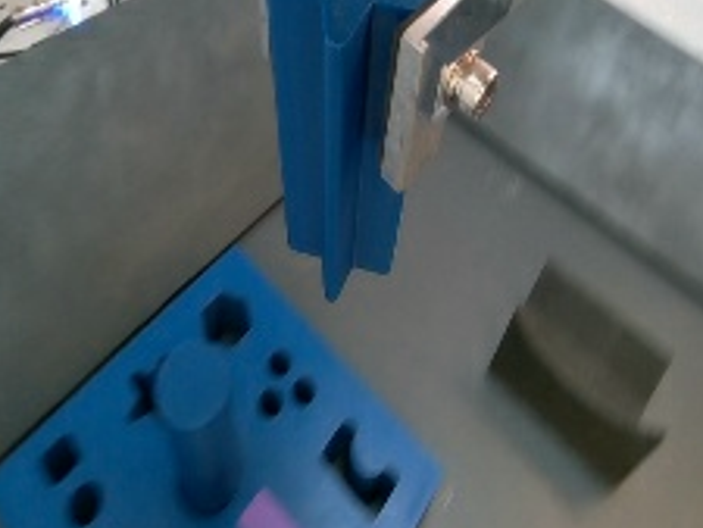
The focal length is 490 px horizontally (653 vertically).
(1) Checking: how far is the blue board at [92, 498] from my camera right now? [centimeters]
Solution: 34.7 cm.
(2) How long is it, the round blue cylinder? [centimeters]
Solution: 10.0 cm.
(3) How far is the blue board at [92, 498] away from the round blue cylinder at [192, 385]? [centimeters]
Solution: 14.5 cm.
